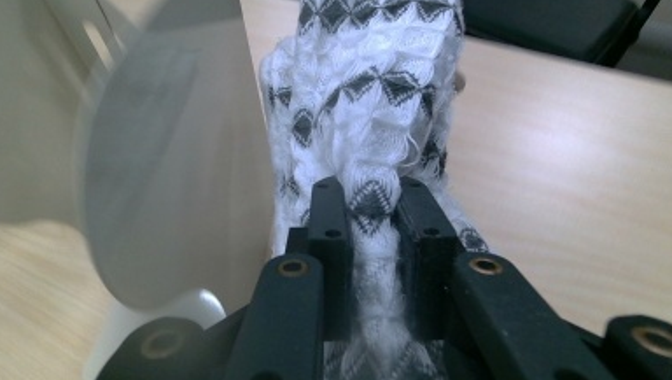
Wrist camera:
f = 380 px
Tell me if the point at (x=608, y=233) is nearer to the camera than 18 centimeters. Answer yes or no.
No.

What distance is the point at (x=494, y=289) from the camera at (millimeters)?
64 millimeters.

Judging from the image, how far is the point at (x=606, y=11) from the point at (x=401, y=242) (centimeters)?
109.7 centimeters.

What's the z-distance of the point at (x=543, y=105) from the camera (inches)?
13.2 inches.

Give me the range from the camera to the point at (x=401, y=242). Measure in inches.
3.4 inches.

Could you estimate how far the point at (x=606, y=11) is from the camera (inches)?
34.8 inches.

